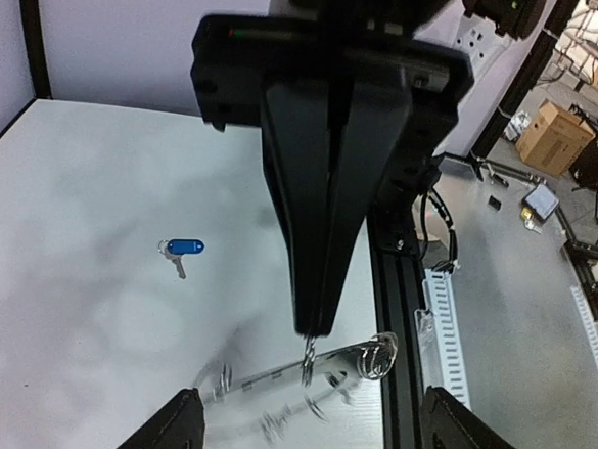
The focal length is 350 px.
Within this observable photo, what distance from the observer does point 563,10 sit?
1.426 ft

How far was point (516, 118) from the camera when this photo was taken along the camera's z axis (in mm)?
2829

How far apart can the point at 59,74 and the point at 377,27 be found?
78.3 centimetres

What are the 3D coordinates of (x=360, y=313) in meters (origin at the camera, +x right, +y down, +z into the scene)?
(0.080, 0.116, 0.443)

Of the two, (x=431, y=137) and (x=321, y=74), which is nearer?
(x=321, y=74)

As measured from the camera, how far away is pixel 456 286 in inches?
19.79

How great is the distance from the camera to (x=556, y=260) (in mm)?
604

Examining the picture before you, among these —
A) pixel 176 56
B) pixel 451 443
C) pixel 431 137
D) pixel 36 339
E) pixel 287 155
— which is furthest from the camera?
pixel 176 56

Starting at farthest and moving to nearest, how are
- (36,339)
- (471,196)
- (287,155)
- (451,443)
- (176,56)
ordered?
(471,196), (176,56), (36,339), (287,155), (451,443)

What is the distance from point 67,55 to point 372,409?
2.713ft

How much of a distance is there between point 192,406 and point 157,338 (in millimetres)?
318

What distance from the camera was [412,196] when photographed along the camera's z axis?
19.95 inches

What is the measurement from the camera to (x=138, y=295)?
39.1 centimetres

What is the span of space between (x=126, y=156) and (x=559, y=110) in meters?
3.105

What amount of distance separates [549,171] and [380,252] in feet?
9.999

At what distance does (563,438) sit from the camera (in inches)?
13.95

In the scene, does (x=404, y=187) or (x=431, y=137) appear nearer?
(x=431, y=137)

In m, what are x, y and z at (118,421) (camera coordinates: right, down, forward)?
(-0.188, 0.205, 0.292)

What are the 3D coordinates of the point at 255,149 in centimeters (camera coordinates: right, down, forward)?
(-7.7, -13.1, 60.6)

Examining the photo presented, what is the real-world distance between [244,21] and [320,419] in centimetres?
37.3

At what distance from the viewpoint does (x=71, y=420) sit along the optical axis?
0.276 metres

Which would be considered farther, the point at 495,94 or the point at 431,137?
the point at 495,94

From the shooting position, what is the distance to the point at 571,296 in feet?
1.795
